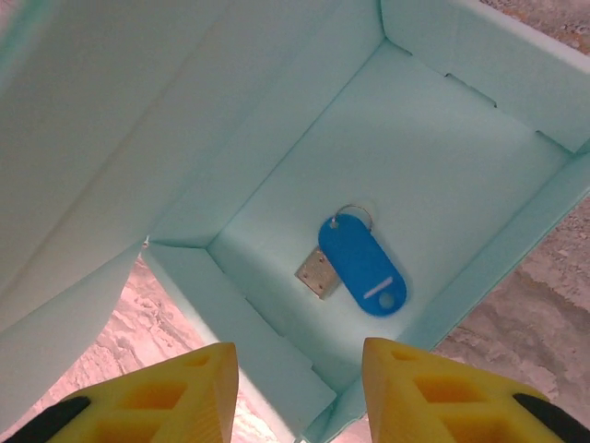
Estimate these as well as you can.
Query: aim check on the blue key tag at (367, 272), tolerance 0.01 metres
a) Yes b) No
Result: b) No
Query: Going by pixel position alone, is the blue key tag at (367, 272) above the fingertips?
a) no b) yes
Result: b) yes
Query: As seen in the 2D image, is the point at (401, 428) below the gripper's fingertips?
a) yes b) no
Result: a) yes
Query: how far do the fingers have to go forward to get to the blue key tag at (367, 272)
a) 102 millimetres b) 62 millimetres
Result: b) 62 millimetres
